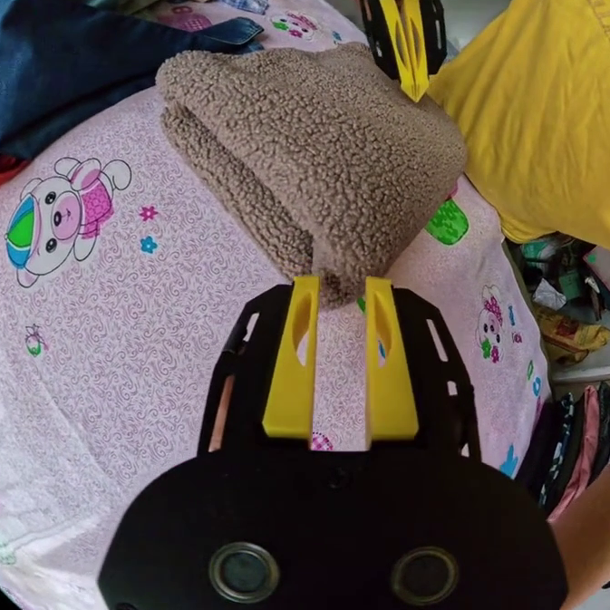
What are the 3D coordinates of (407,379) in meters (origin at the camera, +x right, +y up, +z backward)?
(0.032, -0.024, -0.075)

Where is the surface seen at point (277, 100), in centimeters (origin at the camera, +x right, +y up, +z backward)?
(-2.5, 15.6, -15.7)

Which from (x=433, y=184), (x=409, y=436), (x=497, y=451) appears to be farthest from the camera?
(x=497, y=451)

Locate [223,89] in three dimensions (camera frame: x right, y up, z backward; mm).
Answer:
(-70, 167, -151)

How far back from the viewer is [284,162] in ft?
0.533

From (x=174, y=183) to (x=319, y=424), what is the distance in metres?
0.271

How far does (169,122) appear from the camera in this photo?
0.606 feet

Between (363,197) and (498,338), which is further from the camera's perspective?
(498,338)

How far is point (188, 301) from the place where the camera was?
0.206m

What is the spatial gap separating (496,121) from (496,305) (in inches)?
14.16

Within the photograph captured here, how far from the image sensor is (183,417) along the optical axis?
19.0 cm

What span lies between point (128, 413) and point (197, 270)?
136 mm

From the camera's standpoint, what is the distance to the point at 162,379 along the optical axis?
0.619ft

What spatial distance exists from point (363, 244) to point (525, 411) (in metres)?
0.595

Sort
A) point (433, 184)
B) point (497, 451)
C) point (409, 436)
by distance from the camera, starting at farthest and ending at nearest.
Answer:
point (497, 451)
point (433, 184)
point (409, 436)

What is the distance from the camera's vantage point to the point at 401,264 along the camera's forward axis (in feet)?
0.983

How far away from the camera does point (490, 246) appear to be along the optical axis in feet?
1.339

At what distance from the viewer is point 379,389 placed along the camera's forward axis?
0.242 ft

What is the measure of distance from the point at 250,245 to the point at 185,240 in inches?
2.39

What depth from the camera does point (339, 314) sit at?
0.250m

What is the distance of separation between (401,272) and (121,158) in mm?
342

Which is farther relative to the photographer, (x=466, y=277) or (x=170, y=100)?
(x=466, y=277)

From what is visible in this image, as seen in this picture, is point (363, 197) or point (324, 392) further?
point (324, 392)
